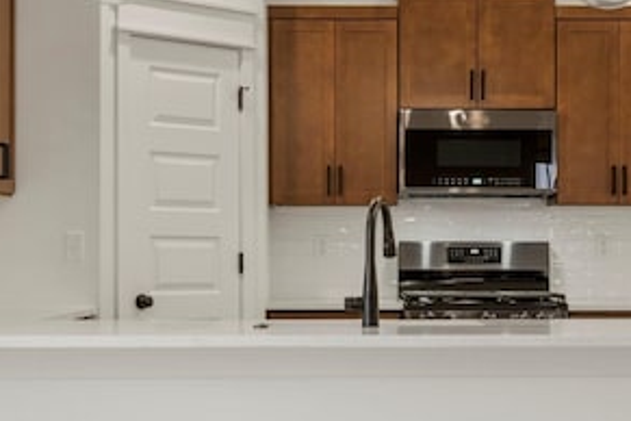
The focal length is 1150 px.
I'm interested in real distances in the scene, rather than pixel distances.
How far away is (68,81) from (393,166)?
152 cm

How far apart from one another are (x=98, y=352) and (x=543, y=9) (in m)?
3.06

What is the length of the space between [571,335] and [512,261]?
2.75 metres

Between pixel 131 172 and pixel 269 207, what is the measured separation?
920 millimetres

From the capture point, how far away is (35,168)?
189 inches

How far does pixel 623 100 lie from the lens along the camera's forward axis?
5.32 metres

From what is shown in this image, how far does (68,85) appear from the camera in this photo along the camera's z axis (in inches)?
189

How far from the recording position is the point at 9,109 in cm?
470

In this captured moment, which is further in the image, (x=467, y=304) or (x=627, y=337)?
(x=467, y=304)

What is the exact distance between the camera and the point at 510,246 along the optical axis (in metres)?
5.64

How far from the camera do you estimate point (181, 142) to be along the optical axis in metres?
5.01

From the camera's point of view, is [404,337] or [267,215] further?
[267,215]

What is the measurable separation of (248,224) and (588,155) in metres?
1.62

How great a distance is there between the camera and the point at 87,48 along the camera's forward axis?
4.79 metres

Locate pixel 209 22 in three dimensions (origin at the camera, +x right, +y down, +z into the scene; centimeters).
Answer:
(-46, -82, 510)

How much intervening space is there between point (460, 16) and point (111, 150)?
67.8 inches

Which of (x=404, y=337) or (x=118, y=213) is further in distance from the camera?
(x=118, y=213)

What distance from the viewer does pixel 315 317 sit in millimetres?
5210

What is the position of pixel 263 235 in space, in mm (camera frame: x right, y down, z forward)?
(-231, 113, 5193)

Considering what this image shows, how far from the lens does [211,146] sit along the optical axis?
5.12 metres

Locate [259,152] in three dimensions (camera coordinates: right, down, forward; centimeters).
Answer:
(-25, -26, 523)
